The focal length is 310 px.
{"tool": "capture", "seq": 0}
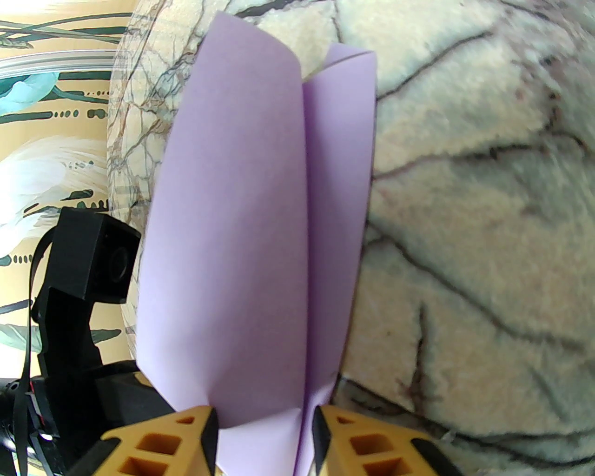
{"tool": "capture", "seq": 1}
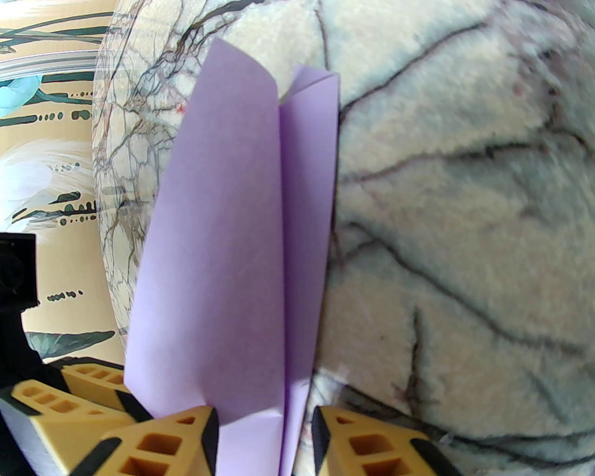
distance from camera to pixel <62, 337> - 51 centimetres
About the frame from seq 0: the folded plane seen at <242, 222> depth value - 8 centimetres
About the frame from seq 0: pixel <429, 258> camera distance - 6 centimetres
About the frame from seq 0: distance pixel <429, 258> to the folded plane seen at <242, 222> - 5 centimetres
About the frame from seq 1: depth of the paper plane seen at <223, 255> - 8 centimetres
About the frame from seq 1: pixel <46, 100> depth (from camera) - 44 centimetres
